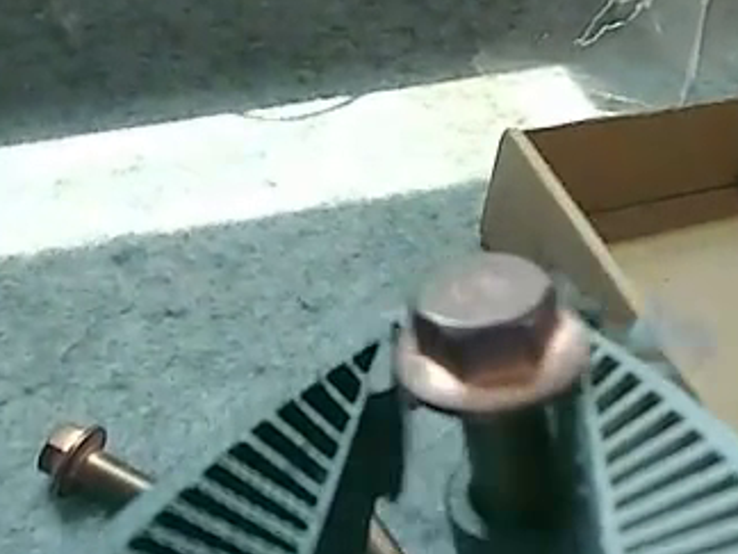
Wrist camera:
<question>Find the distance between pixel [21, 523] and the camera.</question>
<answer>282 millimeters</answer>
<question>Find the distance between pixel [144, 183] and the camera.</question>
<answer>383 millimeters</answer>
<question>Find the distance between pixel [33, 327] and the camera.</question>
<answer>329 millimeters</answer>
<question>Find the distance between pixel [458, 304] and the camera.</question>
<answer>114 millimeters</answer>
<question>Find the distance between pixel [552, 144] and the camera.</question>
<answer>354 millimeters</answer>
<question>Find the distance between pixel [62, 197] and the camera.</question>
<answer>373 millimeters</answer>
